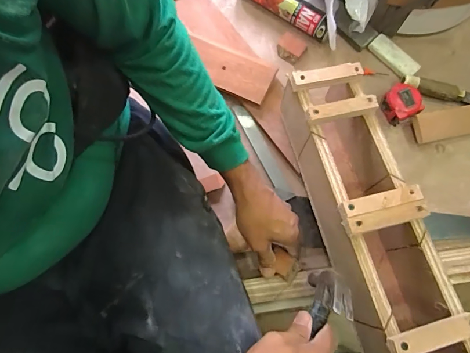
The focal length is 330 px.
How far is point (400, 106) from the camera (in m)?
0.59
